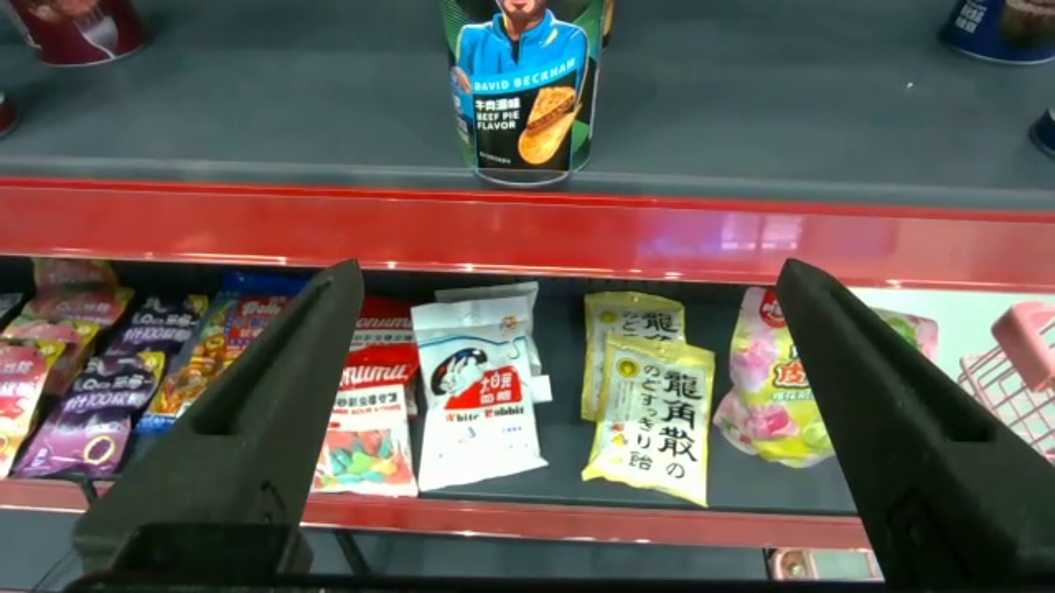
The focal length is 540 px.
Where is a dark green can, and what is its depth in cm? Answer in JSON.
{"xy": [520, 91], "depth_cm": 22.0}
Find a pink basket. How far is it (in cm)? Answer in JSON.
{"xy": [1014, 379], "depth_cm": 49.5}
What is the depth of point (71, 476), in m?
0.59
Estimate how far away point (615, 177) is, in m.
0.26
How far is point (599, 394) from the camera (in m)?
0.64
